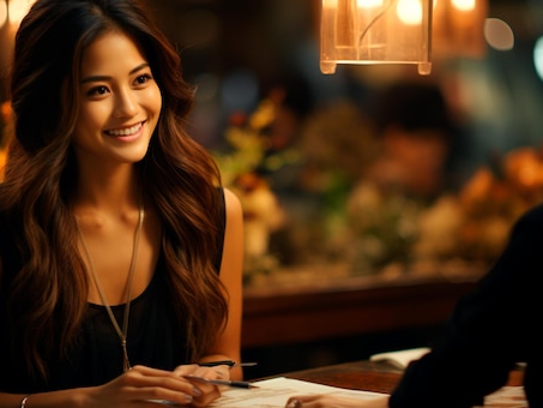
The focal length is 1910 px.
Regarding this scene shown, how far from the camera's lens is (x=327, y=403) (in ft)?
11.6

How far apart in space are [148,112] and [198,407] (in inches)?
32.1

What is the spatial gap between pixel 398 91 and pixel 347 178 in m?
2.56

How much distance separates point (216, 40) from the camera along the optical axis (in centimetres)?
1349

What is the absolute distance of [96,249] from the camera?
4.44 meters

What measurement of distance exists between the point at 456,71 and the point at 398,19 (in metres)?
9.06

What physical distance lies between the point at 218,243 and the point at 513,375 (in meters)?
0.79

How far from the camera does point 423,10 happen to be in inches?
175

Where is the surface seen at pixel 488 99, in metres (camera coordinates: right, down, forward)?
(1.54, -0.75, 13.59)

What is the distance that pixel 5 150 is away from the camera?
5155mm

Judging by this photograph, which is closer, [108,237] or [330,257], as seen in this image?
[108,237]

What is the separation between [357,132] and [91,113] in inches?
216

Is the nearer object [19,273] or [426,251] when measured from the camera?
[19,273]

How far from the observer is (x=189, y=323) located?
4.49 meters

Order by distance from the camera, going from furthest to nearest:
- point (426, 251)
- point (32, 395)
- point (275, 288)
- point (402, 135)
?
point (402, 135)
point (426, 251)
point (275, 288)
point (32, 395)

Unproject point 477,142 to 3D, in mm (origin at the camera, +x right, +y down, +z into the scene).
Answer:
(1418, -425, 13149)

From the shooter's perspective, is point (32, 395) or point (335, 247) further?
point (335, 247)

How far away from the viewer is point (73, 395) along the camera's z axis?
386 cm

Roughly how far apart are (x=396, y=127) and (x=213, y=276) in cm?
694

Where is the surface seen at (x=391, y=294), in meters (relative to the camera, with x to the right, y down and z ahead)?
(0.53, 0.40, 8.49)

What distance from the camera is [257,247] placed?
310 inches

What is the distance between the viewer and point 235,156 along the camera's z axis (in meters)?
7.74

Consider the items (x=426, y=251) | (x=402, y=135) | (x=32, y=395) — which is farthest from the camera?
(x=402, y=135)
